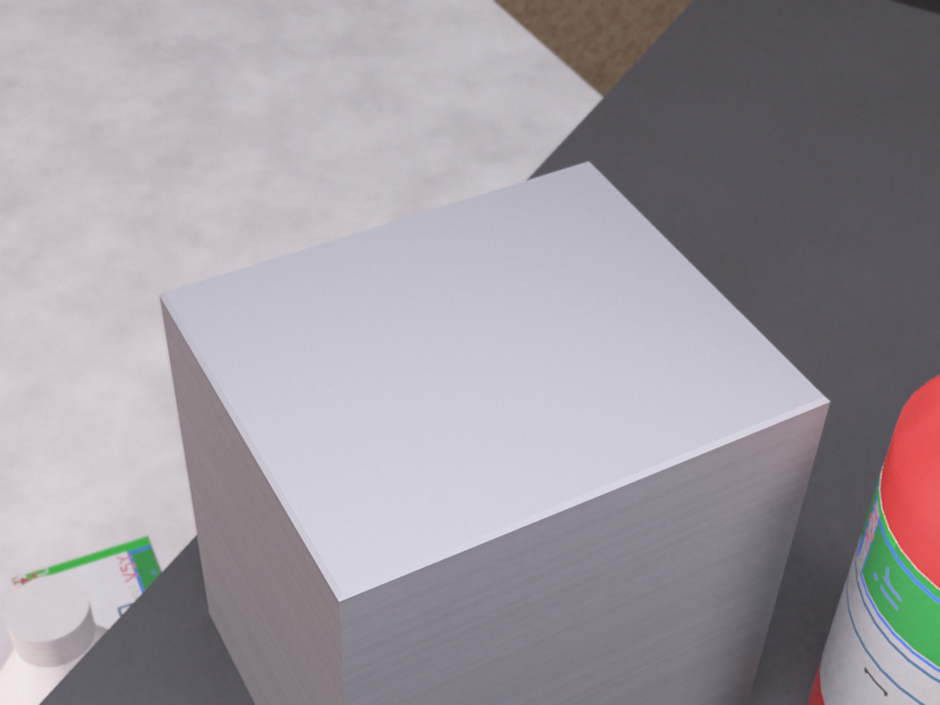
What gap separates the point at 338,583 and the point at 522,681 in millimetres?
53

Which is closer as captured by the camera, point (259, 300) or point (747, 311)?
point (259, 300)

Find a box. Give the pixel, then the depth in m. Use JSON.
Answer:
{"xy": [489, 460], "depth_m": 0.227}

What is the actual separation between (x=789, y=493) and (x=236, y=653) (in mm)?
120

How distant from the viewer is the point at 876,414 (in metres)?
0.368

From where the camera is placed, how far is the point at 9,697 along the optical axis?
0.552m

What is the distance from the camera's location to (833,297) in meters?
0.401

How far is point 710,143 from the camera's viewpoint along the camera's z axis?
0.452m

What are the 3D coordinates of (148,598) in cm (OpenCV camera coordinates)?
(-7.0, 5.4, 32.1)

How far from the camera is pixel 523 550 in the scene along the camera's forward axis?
0.223 meters

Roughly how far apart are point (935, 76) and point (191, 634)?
312mm

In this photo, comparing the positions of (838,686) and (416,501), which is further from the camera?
(838,686)

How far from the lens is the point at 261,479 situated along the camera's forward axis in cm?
22.8

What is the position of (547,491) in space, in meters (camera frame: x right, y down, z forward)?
(0.012, 0.021, 0.223)

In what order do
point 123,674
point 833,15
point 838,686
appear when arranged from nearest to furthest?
point 838,686 → point 123,674 → point 833,15

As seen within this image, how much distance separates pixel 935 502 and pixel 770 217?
0.661ft

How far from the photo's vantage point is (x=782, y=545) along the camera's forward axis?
0.863 ft

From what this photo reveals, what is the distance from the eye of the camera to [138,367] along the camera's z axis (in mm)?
1076
